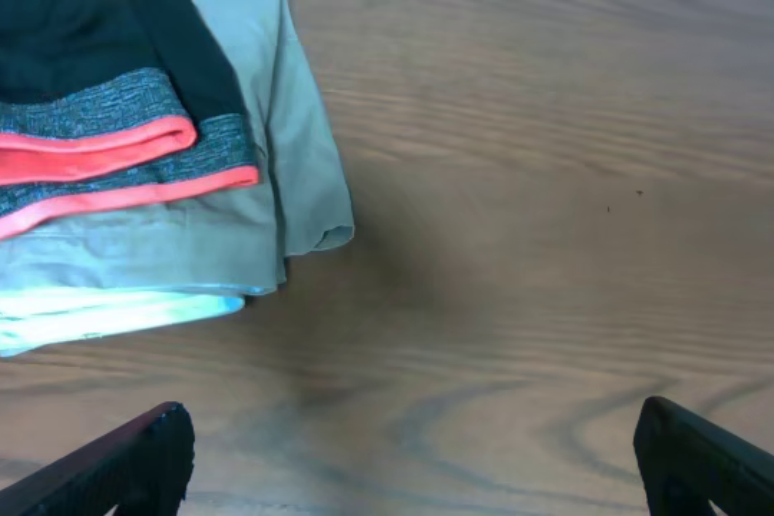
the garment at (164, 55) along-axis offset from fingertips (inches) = 10
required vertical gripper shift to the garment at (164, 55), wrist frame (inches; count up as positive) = 2
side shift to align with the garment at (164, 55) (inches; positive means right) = -6
